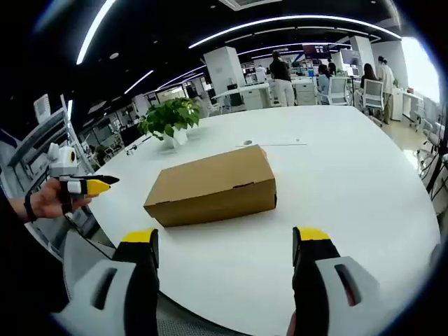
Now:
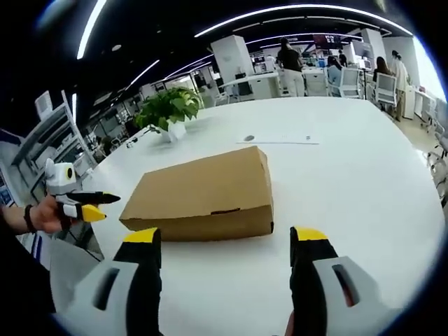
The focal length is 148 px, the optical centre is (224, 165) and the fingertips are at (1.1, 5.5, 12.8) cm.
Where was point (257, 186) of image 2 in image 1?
[262, 169]
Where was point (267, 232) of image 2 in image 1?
[270, 207]
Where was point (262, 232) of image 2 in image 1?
[266, 208]
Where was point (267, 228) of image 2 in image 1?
[271, 203]
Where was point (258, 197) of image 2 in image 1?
[264, 175]
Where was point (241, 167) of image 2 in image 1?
[249, 159]
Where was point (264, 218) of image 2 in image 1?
[268, 192]
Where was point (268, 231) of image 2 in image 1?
[272, 206]
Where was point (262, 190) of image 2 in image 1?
[266, 170]
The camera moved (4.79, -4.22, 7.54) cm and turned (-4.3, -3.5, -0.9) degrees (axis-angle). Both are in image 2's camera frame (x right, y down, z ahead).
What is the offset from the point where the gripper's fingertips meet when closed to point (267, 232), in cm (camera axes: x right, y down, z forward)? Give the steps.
In image 1: (270, 207)
Lens distortion: too large to triangulate
Depth ≈ 22.1 cm
Right of the camera ≈ 7.1 cm
Down from the camera ≈ 11.1 cm
From the fingertips = (right, down, depth) - fingertips = (7.1, 11.1, 22.1) - (1.1, 5.5, 12.8) = (6.0, 5.6, 9.3) cm
Would the fingertips close on that exact spot? no
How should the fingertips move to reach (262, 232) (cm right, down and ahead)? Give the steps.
In image 1: (266, 208)
Lens distortion: too large to triangulate
Depth ≈ 22.3 cm
Right of the camera ≈ 6.4 cm
Down from the camera ≈ 11.2 cm
From the fingertips = (right, down, depth) - fingertips = (6.4, 11.2, 22.3) - (1.1, 5.5, 12.8) = (5.3, 5.7, 9.5) cm
Would the fingertips close on that exact spot? no
